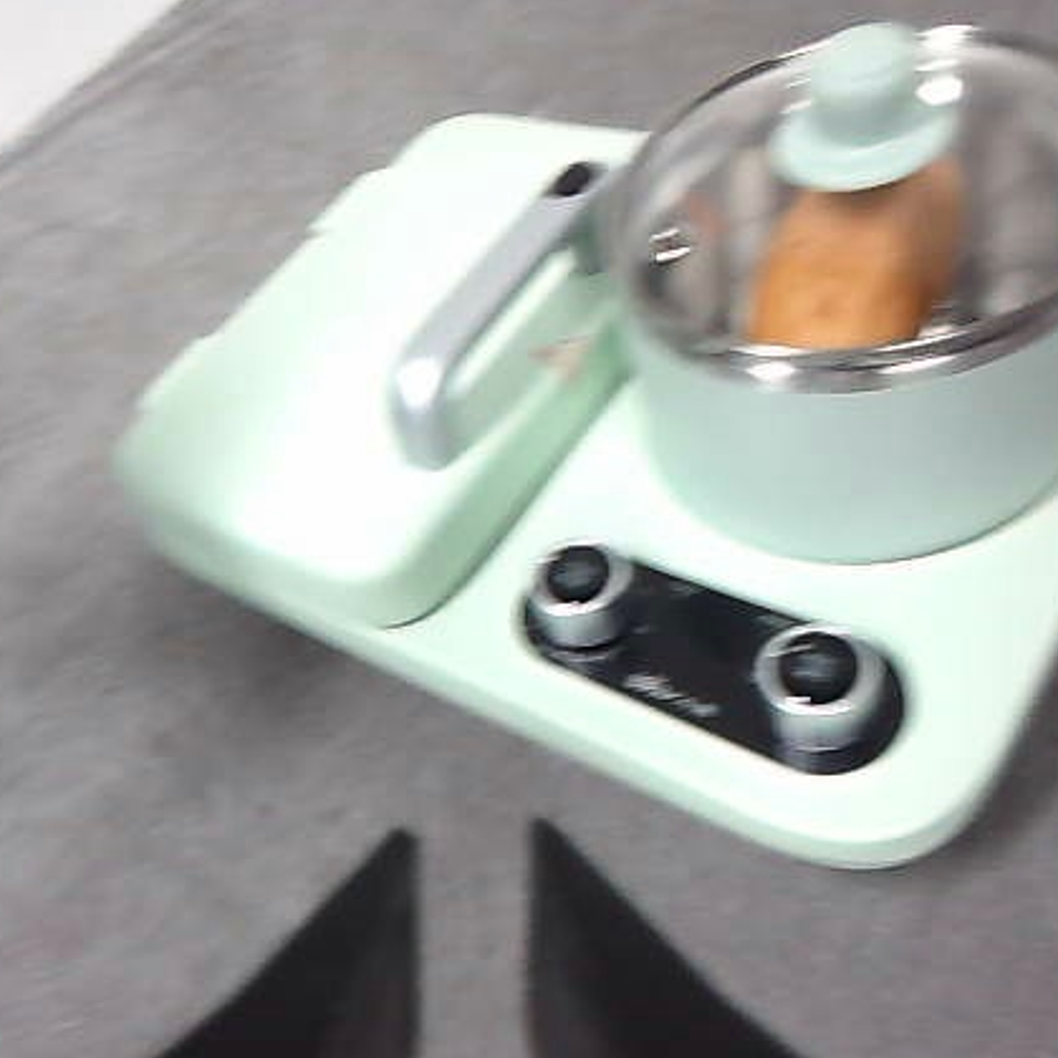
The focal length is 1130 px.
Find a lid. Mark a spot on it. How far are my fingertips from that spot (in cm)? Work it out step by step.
Where the fingertips would meet: at (476, 865), depth ≈ 12.3 cm
Lid: at (1049, 140), depth ≈ 34.7 cm
Ahead = object depth - fingertip depth = 34.7 - 12.3 = 22.4 cm
Right of the fingertips ≈ 17.5 cm
Down from the fingertips ≈ -16.7 cm
Distance = √(ahead² + right² + down²) = √(22.4² + 17.5² + (-16.7)²) = 33.0 cm
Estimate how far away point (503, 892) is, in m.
0.399
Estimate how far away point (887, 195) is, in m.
0.340
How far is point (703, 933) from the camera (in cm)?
37.2
